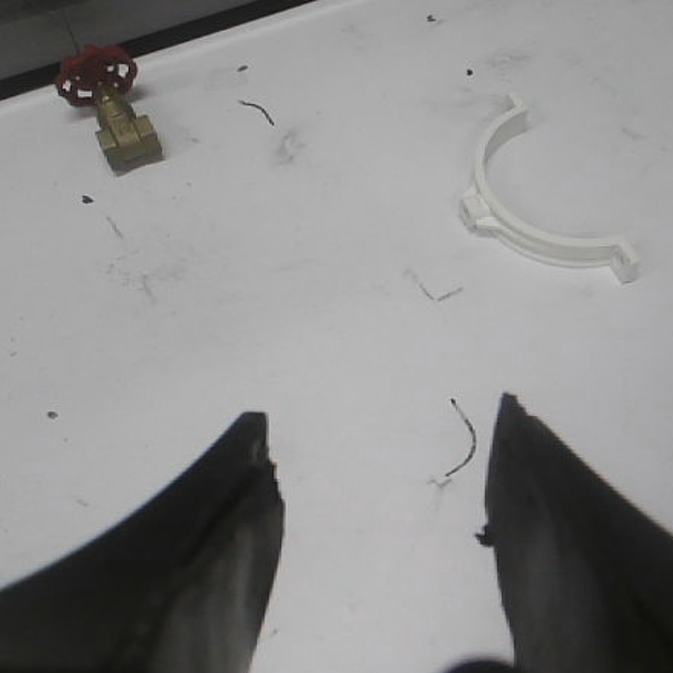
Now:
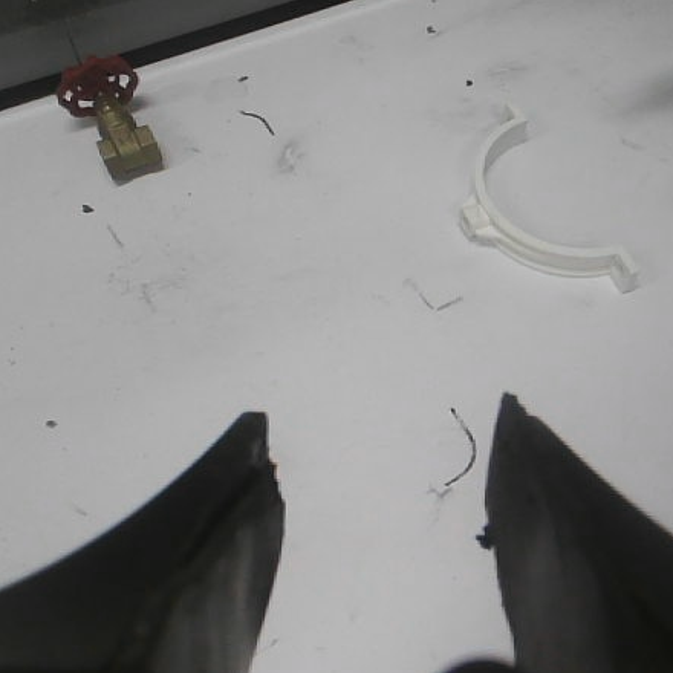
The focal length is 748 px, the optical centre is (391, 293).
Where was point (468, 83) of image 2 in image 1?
[469, 72]
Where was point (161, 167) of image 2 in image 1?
[160, 157]
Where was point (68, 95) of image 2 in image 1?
[67, 85]
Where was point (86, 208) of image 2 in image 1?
[85, 199]
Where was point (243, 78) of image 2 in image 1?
[243, 68]
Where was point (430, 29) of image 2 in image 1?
[430, 18]
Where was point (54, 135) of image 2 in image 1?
[53, 125]
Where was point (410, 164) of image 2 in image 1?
[411, 154]
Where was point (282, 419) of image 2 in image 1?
[282, 412]
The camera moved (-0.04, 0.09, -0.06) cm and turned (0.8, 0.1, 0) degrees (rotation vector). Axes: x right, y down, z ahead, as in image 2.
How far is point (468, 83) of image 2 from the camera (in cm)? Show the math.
In image 1: (469, 72)
Lens distortion: small
Without the rotation = (469, 72) rotated by (-0.8, -0.1, 0) degrees = (467, 83)
Parallax in x = 467 − 468 = -1 px, too small to triangulate
Estimated depth ≈ 53.5 cm
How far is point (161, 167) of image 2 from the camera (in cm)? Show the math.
In image 1: (160, 157)
Lens distortion: small
Without the rotation = (160, 157) rotated by (-0.8, -0.1, 0) degrees = (159, 168)
Parallax in x = 159 − 161 = -2 px, too small to triangulate
Estimated depth ≈ 48.2 cm
